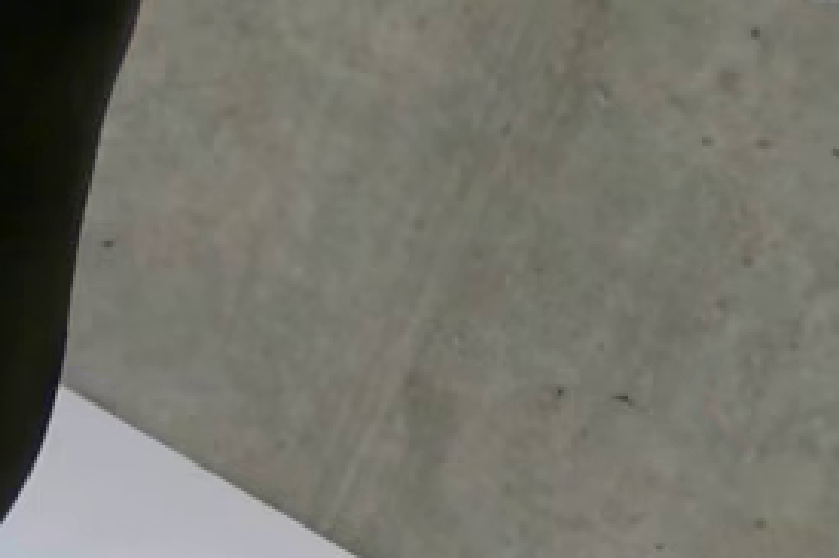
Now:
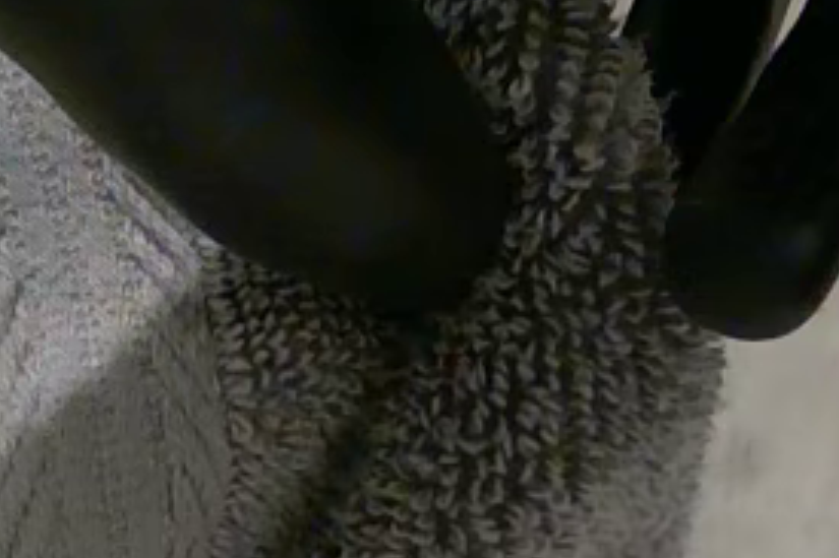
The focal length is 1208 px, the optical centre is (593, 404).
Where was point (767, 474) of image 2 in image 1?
out of view
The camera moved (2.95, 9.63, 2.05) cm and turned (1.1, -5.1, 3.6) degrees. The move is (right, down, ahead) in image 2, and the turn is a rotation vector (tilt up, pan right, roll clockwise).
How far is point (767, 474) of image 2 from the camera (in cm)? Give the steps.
Same point in image 1: out of view, so can't triangulate
Depth ≈ 67.3 cm
